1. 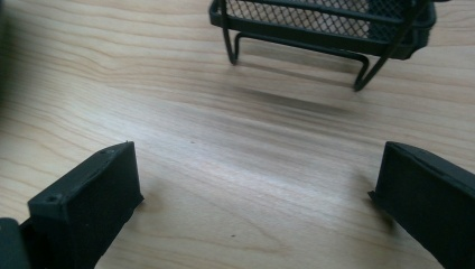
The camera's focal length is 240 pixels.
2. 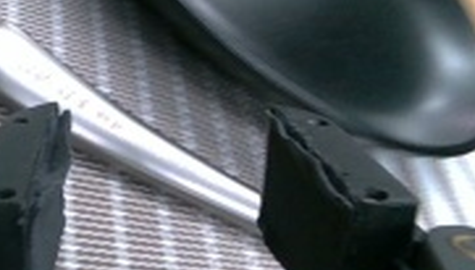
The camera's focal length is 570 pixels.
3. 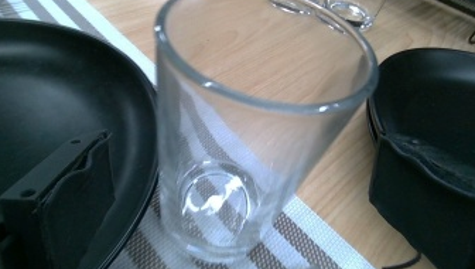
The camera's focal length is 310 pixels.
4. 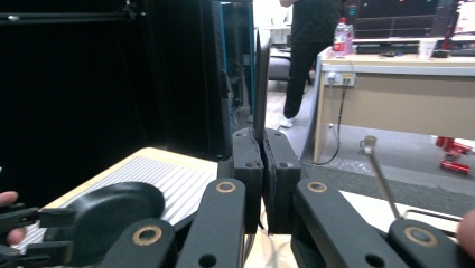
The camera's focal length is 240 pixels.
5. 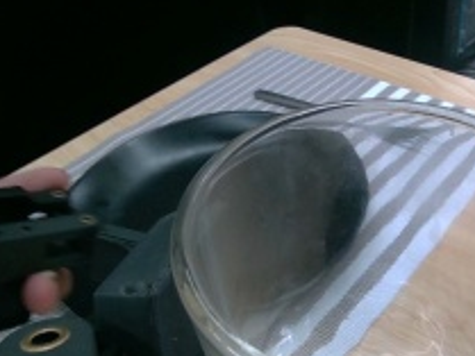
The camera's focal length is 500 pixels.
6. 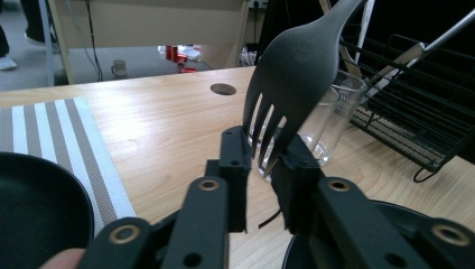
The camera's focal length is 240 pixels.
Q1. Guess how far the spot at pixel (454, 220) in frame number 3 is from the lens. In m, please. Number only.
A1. 0.076

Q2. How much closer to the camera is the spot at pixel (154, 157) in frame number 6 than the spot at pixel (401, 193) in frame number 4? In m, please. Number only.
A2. 1.148

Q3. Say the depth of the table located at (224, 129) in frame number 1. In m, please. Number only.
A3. 0.110

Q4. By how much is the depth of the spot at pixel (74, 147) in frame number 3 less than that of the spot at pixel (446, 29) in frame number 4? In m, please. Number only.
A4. 1.438

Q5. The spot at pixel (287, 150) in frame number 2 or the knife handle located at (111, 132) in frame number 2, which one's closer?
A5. spot at pixel (287, 150) in frame number 2

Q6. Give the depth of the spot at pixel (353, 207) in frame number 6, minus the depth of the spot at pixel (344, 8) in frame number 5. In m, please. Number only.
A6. -1.400

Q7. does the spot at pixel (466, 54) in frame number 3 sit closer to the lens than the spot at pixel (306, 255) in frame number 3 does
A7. nope

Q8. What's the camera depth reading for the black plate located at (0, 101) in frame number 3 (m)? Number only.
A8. 0.178

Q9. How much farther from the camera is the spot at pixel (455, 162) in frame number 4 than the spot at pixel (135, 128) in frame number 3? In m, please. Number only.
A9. 1.435

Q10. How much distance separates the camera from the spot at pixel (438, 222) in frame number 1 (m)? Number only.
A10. 0.062

